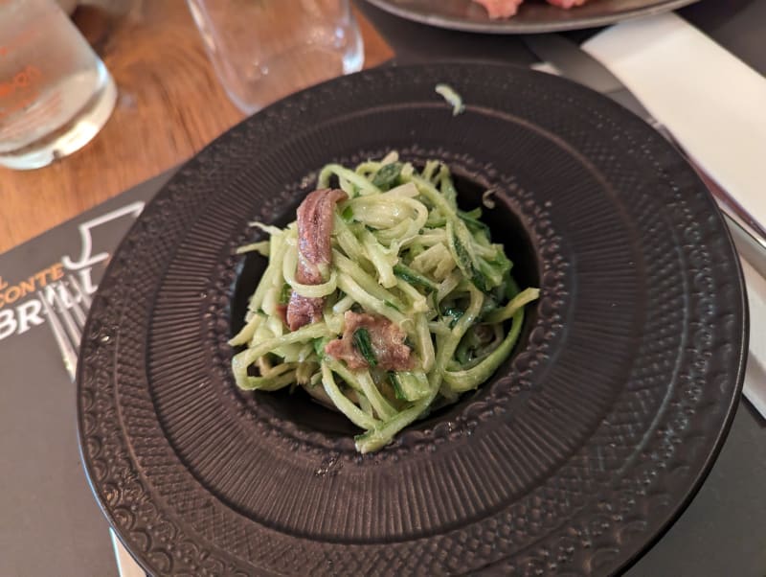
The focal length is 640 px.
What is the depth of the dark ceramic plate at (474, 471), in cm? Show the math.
Edge pixels: (83, 328), (748, 328)
True span ≈ 25.0 cm
Span in the image = 748 − 83 = 665 px
Depth = focal length × true span / span in the image = 640 × 25.0 / 665 = 24.1 cm
